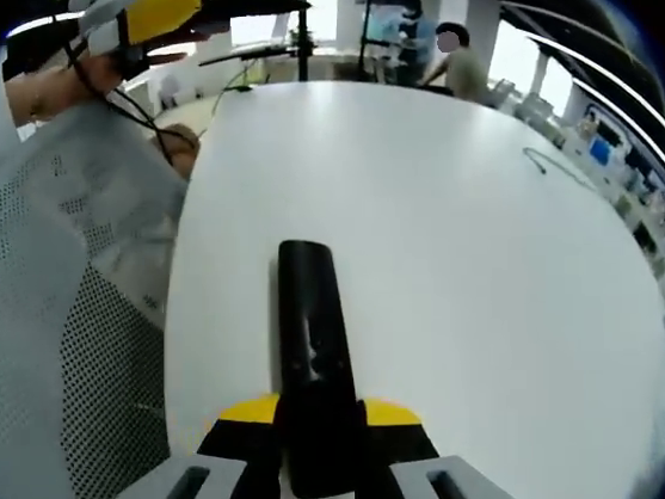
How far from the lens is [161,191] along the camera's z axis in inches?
7.81

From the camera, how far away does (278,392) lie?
0.392 feet

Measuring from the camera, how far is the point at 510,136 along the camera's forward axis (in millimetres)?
506

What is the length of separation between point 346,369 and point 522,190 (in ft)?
1.23

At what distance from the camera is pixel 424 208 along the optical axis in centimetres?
23.3

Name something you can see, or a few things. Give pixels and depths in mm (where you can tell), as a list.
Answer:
- remote [308, 351]: 108 mm
- cable [555, 166]
- bench [472, 279]: 180 mm

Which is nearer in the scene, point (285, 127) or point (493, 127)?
point (285, 127)

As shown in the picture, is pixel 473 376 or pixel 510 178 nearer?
pixel 473 376

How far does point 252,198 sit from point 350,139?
6.85 inches

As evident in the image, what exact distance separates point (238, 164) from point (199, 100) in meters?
4.22

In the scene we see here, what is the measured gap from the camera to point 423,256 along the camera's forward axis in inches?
7.56

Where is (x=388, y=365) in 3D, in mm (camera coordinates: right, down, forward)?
(34, 67, 134)

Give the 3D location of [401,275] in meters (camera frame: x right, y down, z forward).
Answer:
(0.050, 0.018, 0.178)

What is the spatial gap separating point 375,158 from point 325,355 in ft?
0.81

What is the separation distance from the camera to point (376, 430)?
0.07 metres

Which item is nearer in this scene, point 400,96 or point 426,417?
point 426,417

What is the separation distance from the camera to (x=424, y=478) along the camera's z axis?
45 mm

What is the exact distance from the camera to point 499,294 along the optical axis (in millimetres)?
173
